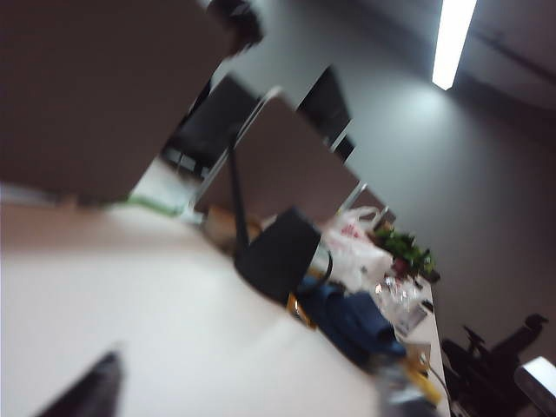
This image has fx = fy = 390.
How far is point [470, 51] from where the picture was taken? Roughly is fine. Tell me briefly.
Looks like 3.4 metres.

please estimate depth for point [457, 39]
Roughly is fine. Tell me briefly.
Looks like 2.9 metres.

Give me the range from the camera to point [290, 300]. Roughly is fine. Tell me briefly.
Maybe 0.8 metres.

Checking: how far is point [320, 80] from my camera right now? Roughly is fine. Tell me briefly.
1.3 metres, roughly.

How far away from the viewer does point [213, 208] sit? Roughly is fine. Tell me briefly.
About 0.9 metres from the camera.

